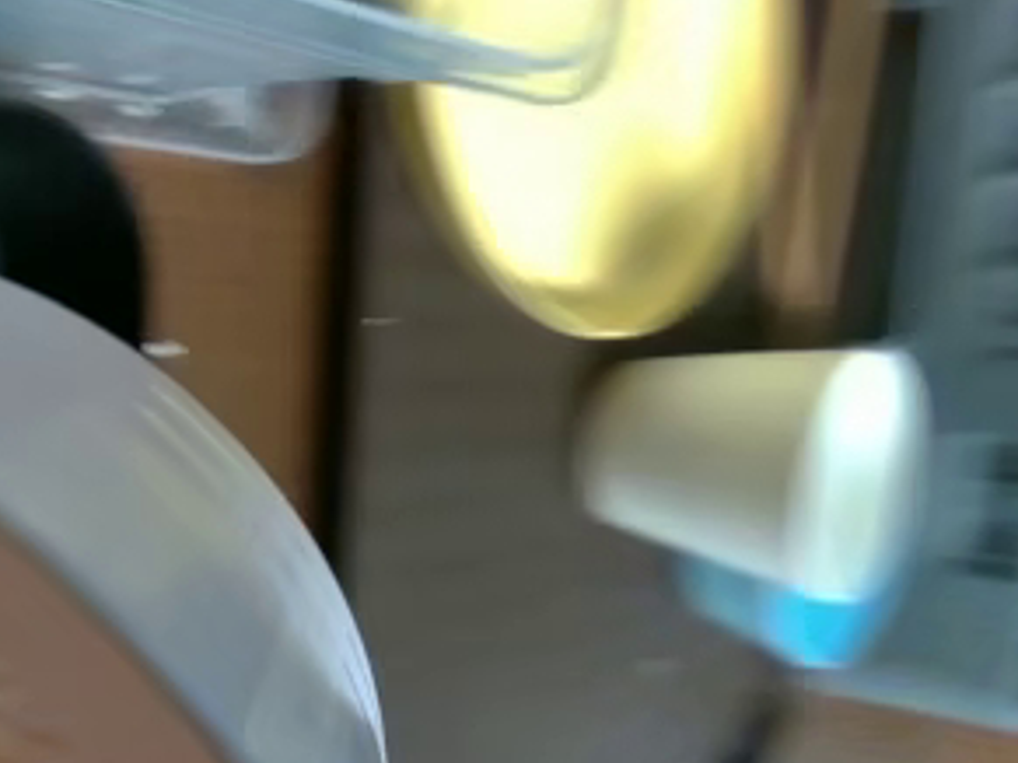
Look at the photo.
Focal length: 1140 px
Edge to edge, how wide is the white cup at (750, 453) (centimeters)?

6.7 cm.

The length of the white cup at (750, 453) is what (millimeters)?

119 mm.

